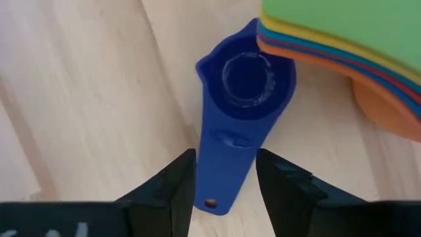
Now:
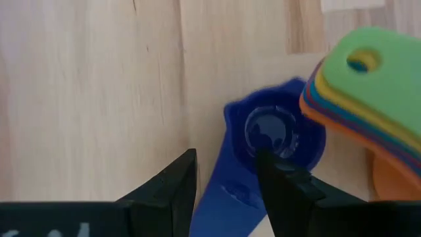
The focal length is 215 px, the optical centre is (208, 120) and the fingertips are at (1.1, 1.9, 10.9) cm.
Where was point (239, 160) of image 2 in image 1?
[223, 112]
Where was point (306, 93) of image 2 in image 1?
[259, 32]
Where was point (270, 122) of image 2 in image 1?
[243, 69]
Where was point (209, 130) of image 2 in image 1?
[193, 91]
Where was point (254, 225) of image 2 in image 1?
[250, 163]
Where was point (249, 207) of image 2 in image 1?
[241, 148]
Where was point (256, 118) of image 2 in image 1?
[231, 69]
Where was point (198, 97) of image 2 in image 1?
[175, 64]
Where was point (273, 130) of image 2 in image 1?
[248, 75]
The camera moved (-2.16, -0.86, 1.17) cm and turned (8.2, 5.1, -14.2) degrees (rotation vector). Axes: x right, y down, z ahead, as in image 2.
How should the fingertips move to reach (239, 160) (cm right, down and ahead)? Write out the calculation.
Match in image 1: (223, 112)
Lens distortion: small
Without the rotation = (223, 112) rotated by (-8.2, -5.1, 14.2) degrees = (202, 144)
Parallax in x = 202 − 239 = -37 px
Pixels from centre = 202 − 208 = -6 px
Depth = (focal length × move right − pixels from centre × move ahead) / parallax = (215 × (-2.16) − (-6) × 1.17) / (-37) = (-464.4 − (-7.02)) / (-37) = -457.38 / (-37) = 12.4 cm
Right of the camera = (x − centre x) × depth / focal length = (239 − 208) × 12.4 / 215 = 1.8 cm
Down from the camera = (y − centre y) × depth / focal length = (160 − 120) × 12.4 / 215 = 2.3 cm
From the fingertips = (right, down, depth) − fingertips = (1.8, 2.3, 12.4) − (1.1, 1.9, 10.9) = (0.7, 0.4, 1.5) cm
Would the fingertips close on that exact spot? maybe
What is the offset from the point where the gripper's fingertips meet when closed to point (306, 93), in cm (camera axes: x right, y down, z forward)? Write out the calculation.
Match in image 1: (259, 32)
Lens distortion: small
Without the rotation = (259, 32) rotated by (-8.2, -5.1, 14.2) degrees = (253, 79)
Parallax in x = 253 − 306 = -53 px
Pixels from centre = 253 − 208 = 45 px
Depth = (focal length × move right − pixels from centre × move ahead) / parallax = (215 × (-2.16) − 45 × 1.17) / (-53) = (-464.4 − 52.65) / (-53) = -517.05 / (-53) = 9.8 cm
Right of the camera = (x − centre x) × depth / focal length = (306 − 208) × 9.8 / 215 = 4.5 cm
Down from the camera = (y − centre y) × depth / focal length = (93 − 120) × 9.8 / 215 = -1.2 cm
From the fingertips = (right, down, depth) − fingertips = (4.5, -1.2, 9.8) − (1.1, 1.9, 10.9) = (3.4, -3.1, -1.1) cm
Would the fingertips close on that exact spot? no
